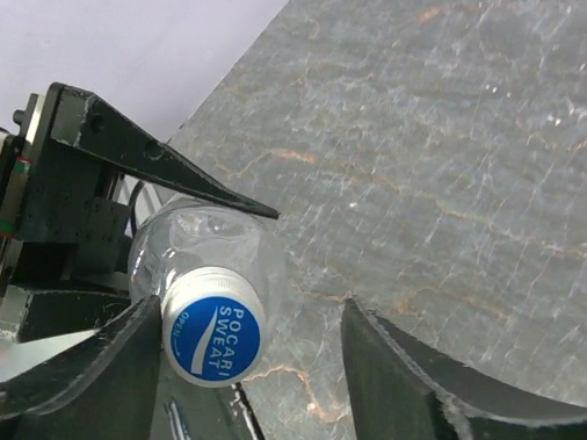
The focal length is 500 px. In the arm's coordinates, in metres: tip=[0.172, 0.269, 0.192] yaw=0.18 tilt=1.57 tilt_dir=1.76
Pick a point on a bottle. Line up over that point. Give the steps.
Bottle: pixel (210, 333)
Where the gripper would land: (252, 304)
Error right in the picture: about -0.003 m
Error up in the picture: about -0.014 m
Picture right, in the arm's axes = (cos(yaw), sin(yaw)) = (cos(0.18), sin(0.18)) = (0.984, 0.179)
Picture up, in the arm's axes = (-sin(yaw), cos(yaw)) = (-0.179, 0.984)
Move = error right * picture right + error up * picture up = -0.003 * (0.984, 0.179) + (-0.014) * (-0.179, 0.984) = (0.000, -0.014) m
New position = tip + move = (0.172, 0.269) + (0.000, -0.014) = (0.172, 0.255) m
Distance to move = sqrt(0.000^2 + (-0.014)^2) = 0.014 m
Lined up before the move (within 0.02 m)? 0.014 < 0.02, so yes
